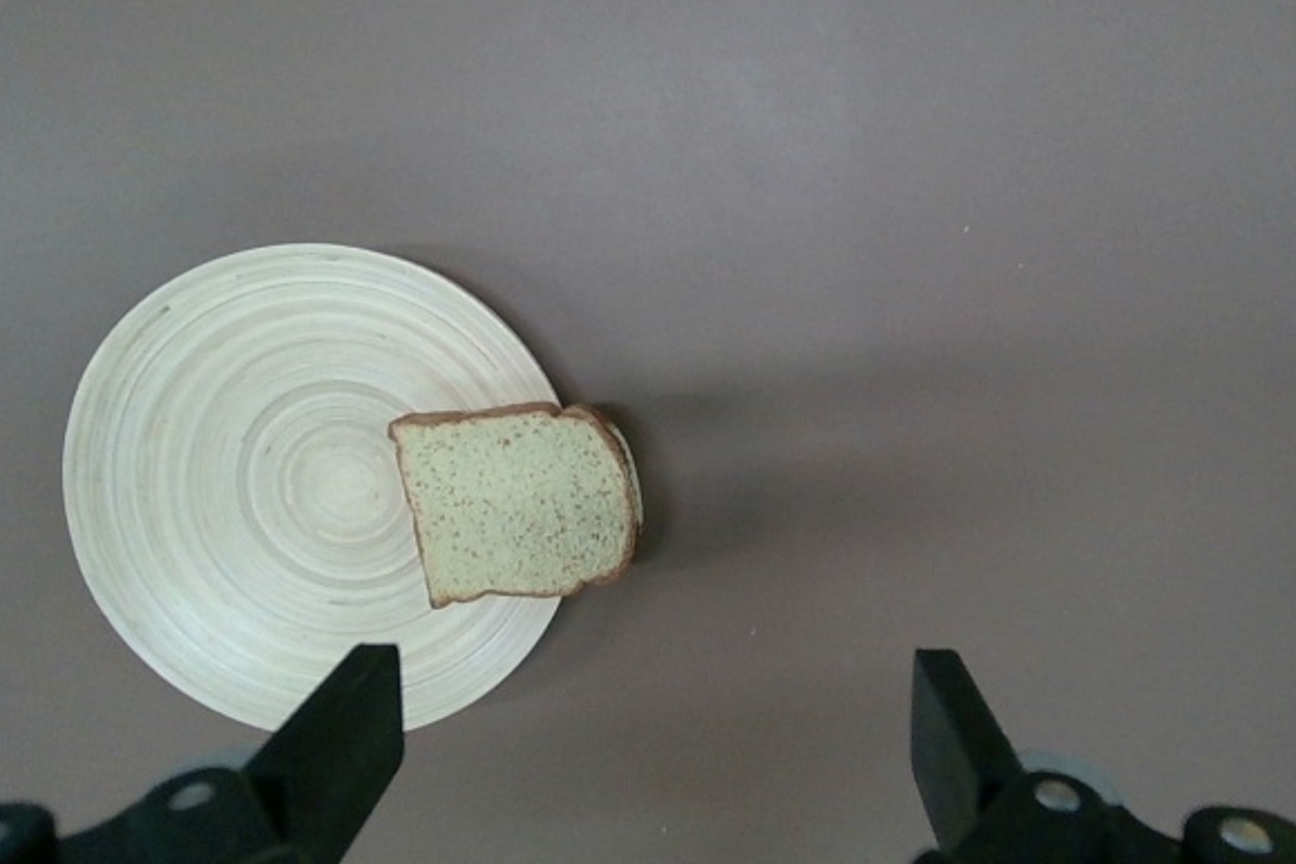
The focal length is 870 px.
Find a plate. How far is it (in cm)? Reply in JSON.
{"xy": [240, 516], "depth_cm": 52.8}
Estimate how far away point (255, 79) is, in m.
0.50
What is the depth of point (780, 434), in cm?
52.8
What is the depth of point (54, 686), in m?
0.56
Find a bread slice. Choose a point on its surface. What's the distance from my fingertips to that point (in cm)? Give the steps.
Where the fingertips would meet: at (661, 665), depth ≈ 16.4 cm
Bread slice: at (521, 494), depth ≈ 48.5 cm
Forward = object depth - fingertip depth = 48.5 - 16.4 = 32.1 cm
Right of the fingertips ≈ -9.8 cm
Down from the fingertips ≈ 2.5 cm
Total distance = sqrt(forward^2 + right^2 + down^2) = sqrt(32.1^2 + (-9.8)^2 + 2.5^2) = 33.7 cm
